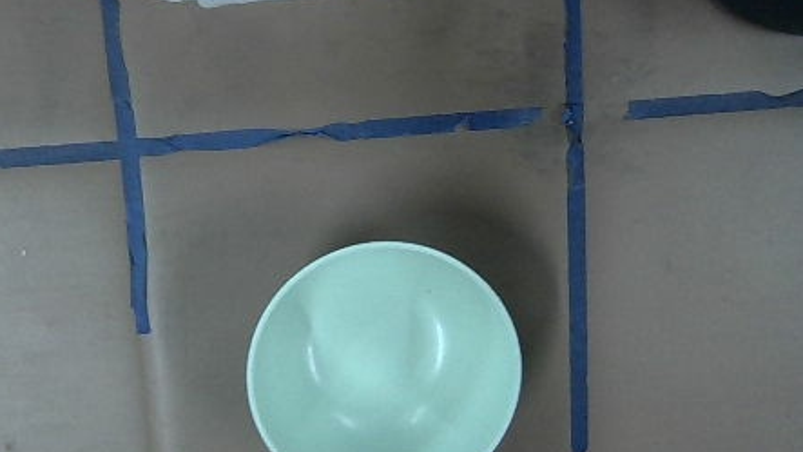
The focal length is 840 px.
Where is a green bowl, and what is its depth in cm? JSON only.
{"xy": [385, 374], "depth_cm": 46.2}
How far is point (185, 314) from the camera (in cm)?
45.9
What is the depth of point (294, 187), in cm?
44.9
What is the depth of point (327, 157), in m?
0.447
